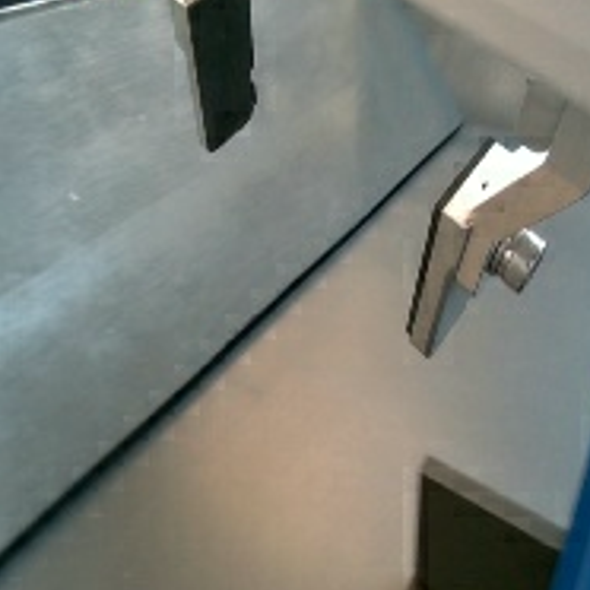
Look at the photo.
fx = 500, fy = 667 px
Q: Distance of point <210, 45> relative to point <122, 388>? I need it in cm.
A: It comes to 15.4 cm.
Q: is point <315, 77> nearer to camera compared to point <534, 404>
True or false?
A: false
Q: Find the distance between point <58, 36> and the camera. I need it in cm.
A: Somewhere near 31.8 cm.
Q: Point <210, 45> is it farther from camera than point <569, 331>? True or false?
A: false
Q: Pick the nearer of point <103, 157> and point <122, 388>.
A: It looks like point <122, 388> is nearer.
